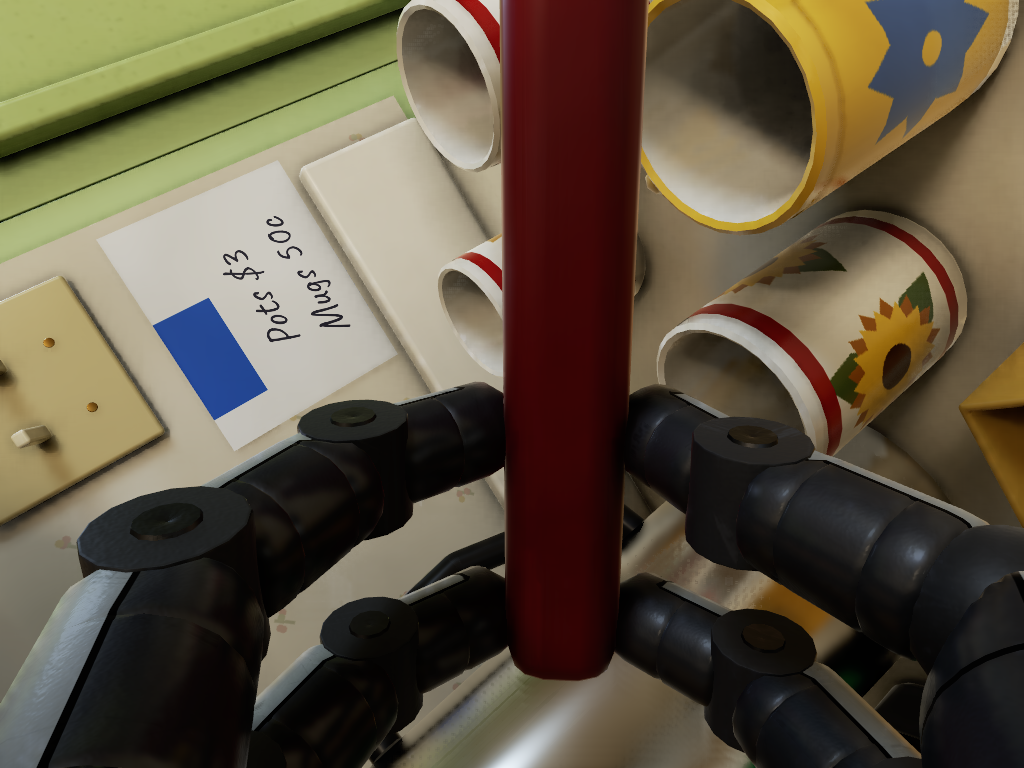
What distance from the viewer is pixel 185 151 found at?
505 mm

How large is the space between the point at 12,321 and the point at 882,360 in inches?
18.39

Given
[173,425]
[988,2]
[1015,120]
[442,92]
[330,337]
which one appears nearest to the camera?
[988,2]

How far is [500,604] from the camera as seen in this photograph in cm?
13.2

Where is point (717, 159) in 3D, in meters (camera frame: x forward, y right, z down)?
(0.249, 0.069, -0.075)

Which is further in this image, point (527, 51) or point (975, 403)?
point (975, 403)

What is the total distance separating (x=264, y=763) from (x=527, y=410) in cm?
5.9

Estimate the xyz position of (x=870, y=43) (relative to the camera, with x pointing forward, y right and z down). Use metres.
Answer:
(0.187, 0.090, -0.086)

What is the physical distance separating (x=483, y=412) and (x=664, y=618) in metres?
0.047

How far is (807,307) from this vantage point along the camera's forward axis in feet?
0.838

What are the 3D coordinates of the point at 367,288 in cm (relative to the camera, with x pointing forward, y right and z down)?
(53.2, -10.4, -6.8)

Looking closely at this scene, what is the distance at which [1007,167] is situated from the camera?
251 millimetres

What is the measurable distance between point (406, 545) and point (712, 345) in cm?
29.8

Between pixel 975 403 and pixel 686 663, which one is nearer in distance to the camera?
pixel 686 663

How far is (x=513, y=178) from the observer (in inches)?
4.07

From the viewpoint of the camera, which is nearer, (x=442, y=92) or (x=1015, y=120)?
(x=1015, y=120)

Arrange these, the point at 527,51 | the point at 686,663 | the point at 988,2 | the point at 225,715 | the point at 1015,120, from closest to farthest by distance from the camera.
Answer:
the point at 225,715, the point at 527,51, the point at 686,663, the point at 988,2, the point at 1015,120

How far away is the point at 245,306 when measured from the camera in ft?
1.651

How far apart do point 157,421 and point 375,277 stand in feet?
0.558

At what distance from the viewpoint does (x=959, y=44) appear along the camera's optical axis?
20.8 centimetres

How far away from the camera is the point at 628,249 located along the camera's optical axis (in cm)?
10.6

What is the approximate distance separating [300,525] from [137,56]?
0.498 meters

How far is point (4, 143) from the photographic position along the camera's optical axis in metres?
0.447
